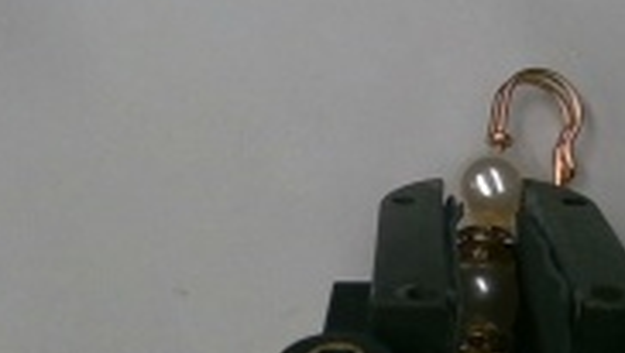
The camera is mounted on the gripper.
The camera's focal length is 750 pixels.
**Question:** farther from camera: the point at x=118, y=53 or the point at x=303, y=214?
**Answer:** The point at x=118, y=53

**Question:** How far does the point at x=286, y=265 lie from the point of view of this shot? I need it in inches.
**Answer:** About 4.9in

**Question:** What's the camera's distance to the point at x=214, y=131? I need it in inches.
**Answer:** About 5.4in

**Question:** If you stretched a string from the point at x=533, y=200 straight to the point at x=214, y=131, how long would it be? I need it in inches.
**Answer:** About 2.6in

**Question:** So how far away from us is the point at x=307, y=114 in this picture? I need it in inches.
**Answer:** About 5.2in

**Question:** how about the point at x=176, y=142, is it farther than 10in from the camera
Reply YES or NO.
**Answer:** NO

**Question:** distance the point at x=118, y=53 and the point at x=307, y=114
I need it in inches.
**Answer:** About 1.6in

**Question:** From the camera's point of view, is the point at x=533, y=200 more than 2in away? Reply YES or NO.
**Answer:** YES

